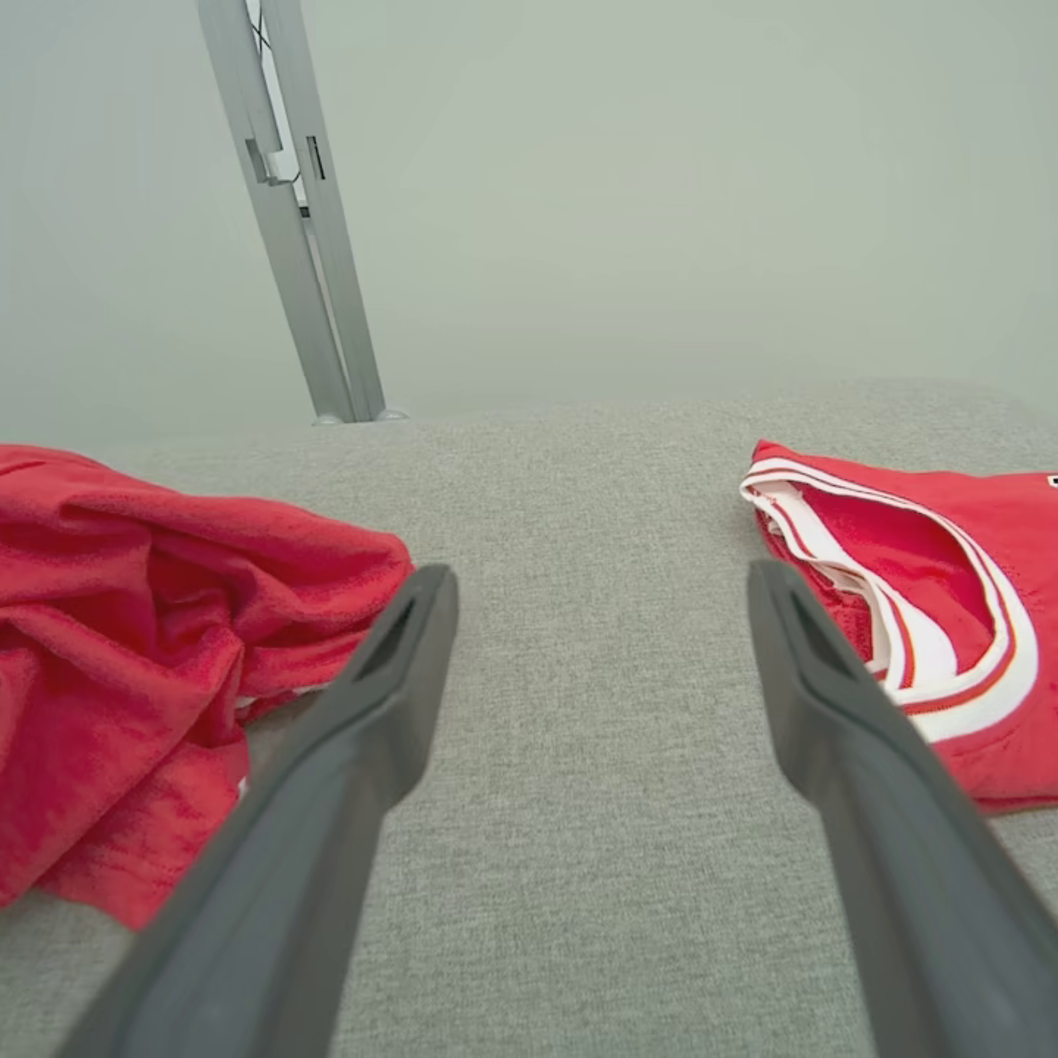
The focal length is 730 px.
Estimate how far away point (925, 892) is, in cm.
6.2
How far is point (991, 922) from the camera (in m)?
0.06
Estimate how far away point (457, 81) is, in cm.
60.2
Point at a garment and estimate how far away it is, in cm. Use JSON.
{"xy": [113, 612], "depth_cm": 20.3}
